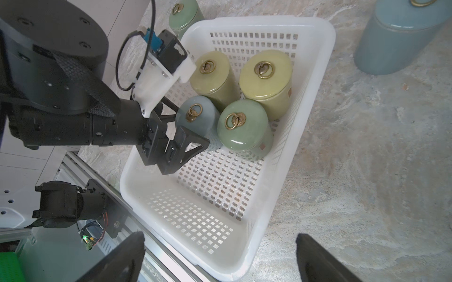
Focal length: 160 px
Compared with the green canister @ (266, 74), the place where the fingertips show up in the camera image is lower.
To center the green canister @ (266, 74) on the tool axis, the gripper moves 67 mm to the right and 74 mm up.
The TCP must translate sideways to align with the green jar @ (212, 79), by 15 mm to the left.
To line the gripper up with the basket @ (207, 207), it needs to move 27 mm to the left.
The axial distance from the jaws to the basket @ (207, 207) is 184 mm.
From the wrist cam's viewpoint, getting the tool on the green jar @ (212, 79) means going up.
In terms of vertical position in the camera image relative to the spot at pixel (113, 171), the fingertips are further down.
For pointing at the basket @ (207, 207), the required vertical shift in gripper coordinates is down.
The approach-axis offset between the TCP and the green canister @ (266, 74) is 193 mm.
